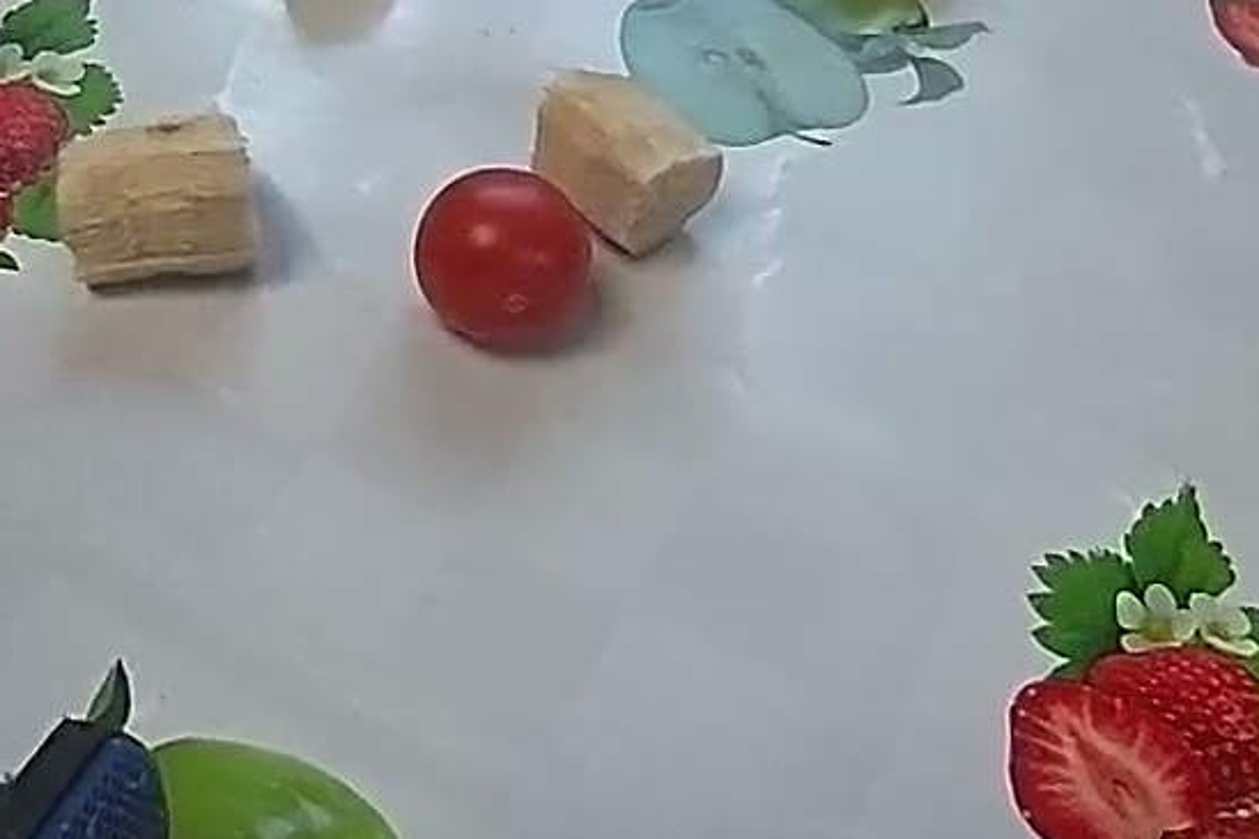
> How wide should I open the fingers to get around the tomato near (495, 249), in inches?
Roughly 1.3 in.
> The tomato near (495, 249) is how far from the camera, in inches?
Roughly 9.7 in.
